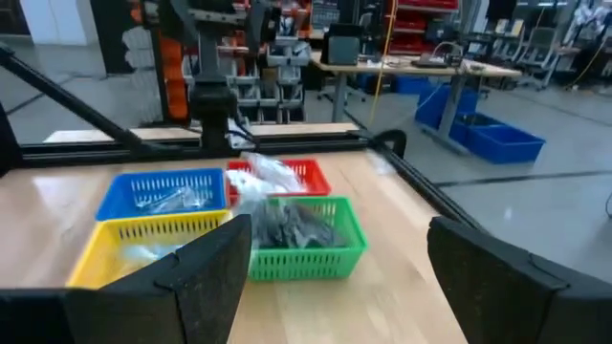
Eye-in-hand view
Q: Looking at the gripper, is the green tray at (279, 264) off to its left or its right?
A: left
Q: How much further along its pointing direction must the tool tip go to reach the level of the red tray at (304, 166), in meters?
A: 0.42 m
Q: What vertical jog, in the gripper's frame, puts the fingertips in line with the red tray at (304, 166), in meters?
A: 0.12 m down
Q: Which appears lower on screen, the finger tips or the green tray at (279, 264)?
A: the green tray at (279, 264)
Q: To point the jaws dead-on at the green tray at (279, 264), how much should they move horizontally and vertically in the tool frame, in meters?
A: 0.04 m to the left / 0.16 m down
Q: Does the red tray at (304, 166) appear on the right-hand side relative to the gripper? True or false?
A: false
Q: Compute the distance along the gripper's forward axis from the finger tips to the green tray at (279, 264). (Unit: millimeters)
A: 197 mm
